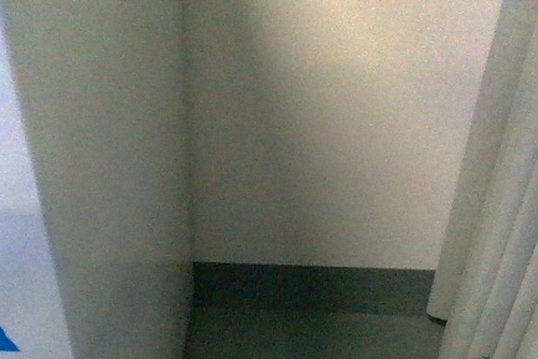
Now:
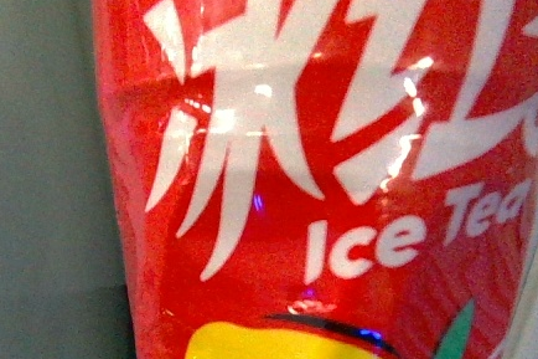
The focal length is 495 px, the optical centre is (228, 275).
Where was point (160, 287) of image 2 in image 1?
out of view
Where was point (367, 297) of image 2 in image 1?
out of view
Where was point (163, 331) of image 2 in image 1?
out of view
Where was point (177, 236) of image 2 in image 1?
out of view
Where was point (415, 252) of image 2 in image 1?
out of view
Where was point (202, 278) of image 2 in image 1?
out of view
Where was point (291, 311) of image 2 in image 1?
out of view
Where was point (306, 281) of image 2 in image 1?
out of view
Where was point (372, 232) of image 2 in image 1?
out of view
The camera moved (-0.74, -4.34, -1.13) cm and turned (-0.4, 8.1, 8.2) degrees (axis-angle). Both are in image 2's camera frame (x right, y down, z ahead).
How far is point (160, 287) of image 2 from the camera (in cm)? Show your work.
In image 1: out of view, so can't triangulate
Depth ~ 6.5 cm
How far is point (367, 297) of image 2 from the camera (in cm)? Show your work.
In image 1: out of view, so can't triangulate
Depth ~ 5.7 cm
